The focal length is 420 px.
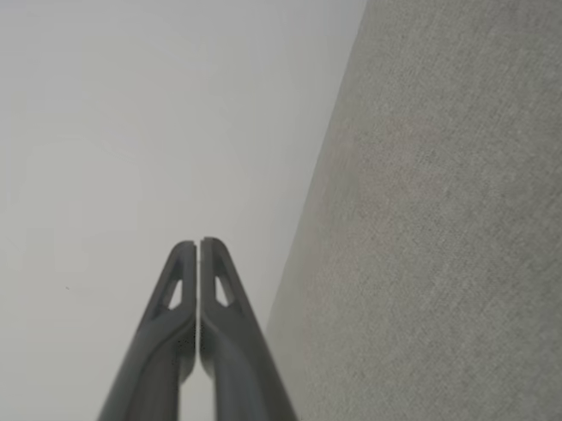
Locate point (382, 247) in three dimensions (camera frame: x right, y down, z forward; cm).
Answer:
(6.2, 2.2, 29.1)

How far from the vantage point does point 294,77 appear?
0.59 meters

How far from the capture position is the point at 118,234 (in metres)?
0.65

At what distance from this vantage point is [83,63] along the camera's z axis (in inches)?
19.88

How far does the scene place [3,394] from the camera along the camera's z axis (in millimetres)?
756

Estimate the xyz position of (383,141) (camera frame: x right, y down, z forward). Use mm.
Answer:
(66, -46, 300)

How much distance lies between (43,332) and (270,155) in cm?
49.9

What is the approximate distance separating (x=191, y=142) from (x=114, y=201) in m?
0.15

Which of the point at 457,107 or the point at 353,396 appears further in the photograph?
the point at 353,396

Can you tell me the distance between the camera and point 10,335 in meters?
0.70

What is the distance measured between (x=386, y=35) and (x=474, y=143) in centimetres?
13.2

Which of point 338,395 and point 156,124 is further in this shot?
point 156,124

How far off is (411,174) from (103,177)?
1.543ft

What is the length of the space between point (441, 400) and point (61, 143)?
0.53 metres

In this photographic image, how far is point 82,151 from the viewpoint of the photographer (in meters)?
0.56

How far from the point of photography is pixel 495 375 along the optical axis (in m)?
0.20

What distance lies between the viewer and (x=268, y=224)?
0.72 metres

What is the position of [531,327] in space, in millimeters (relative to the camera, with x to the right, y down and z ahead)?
(94, 44, 187)

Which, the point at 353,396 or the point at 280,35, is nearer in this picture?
the point at 353,396

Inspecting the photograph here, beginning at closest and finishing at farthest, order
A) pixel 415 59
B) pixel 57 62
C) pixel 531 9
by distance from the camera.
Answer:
pixel 531 9 < pixel 415 59 < pixel 57 62

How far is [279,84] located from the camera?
59.3 cm

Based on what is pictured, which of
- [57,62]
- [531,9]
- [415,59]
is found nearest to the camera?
[531,9]

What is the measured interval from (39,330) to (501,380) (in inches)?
28.44
